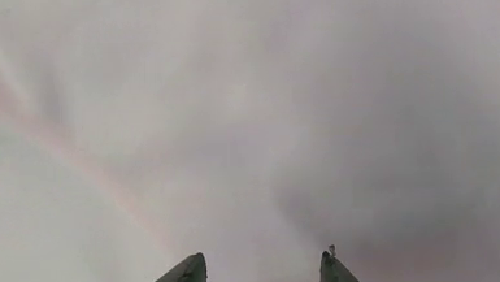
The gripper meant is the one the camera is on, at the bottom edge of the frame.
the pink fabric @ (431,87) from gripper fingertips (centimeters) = 8.4
